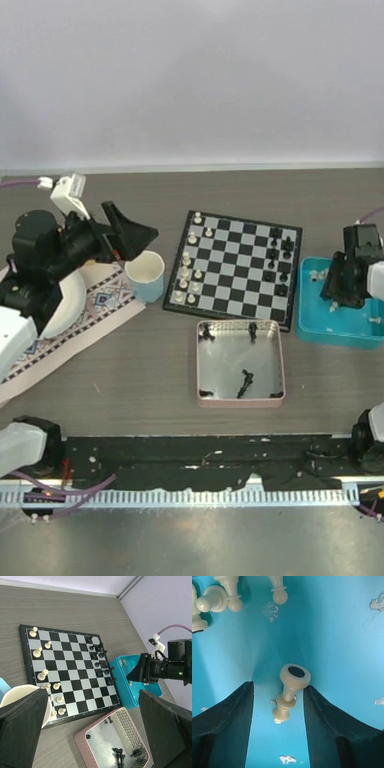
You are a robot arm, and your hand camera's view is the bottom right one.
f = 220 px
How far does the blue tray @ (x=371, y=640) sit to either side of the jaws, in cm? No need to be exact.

6 centimetres to the right

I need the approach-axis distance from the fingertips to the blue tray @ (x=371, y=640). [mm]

16 millimetres

